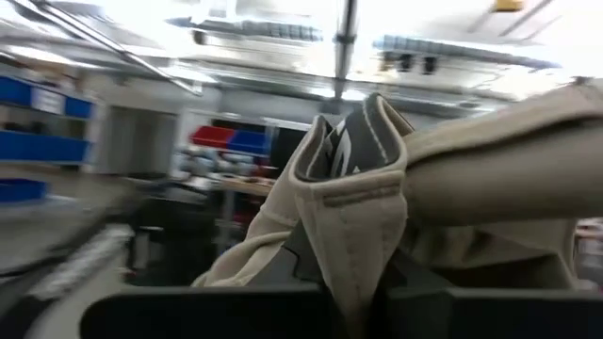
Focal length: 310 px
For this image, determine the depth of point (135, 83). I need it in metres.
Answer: 4.442 metres
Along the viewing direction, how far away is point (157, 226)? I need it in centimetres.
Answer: 38.5 centimetres
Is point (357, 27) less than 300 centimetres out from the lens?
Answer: yes
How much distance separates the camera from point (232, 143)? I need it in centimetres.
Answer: 378.7 centimetres
